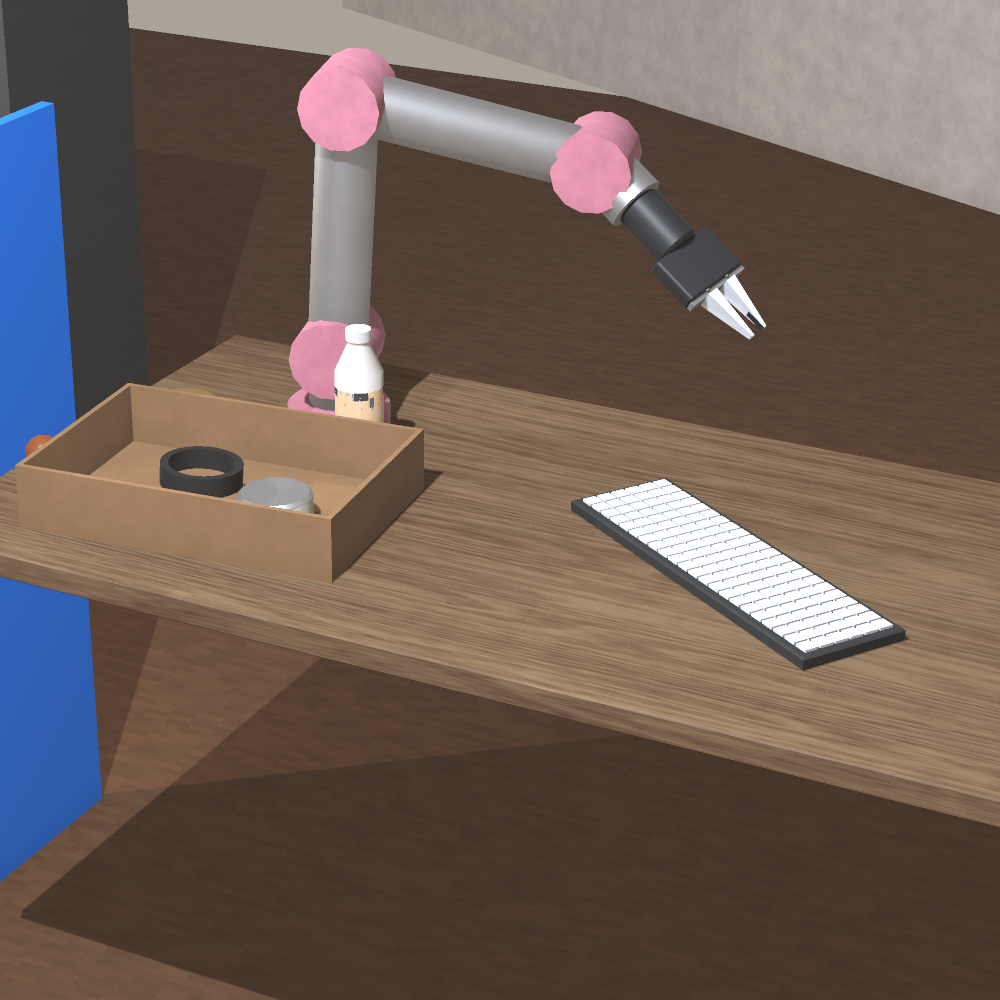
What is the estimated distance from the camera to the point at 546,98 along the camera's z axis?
24.053 ft

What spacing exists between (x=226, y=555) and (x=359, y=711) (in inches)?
53.87

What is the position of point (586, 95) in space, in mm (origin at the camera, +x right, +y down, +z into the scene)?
(258, -1204, 7365)

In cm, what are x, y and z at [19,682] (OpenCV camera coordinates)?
(-67.9, 25.8, 349.7)

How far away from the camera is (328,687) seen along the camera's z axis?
13.378ft

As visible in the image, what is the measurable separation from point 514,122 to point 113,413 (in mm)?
580

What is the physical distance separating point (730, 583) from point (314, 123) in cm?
71.7

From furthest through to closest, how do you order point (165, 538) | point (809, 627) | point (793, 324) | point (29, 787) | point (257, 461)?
point (793, 324)
point (29, 787)
point (257, 461)
point (165, 538)
point (809, 627)

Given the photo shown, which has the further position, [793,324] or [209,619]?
[793,324]

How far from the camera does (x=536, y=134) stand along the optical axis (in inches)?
112.80

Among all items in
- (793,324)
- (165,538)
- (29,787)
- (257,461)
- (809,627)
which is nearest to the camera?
(809,627)

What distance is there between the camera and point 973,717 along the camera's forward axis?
93.87 inches

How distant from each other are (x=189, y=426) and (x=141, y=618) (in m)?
1.419

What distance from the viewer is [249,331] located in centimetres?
556.2

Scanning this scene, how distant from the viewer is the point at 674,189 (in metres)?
6.538

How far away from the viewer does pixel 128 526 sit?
2700 millimetres

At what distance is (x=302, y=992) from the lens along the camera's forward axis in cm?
331.7

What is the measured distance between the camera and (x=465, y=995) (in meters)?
3.314

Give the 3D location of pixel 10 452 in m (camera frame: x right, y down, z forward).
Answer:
(-0.667, -0.065, 3.369)

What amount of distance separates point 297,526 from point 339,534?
46 millimetres

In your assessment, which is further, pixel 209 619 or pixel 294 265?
pixel 294 265

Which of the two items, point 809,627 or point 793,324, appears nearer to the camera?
point 809,627

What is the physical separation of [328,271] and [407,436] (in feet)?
0.751
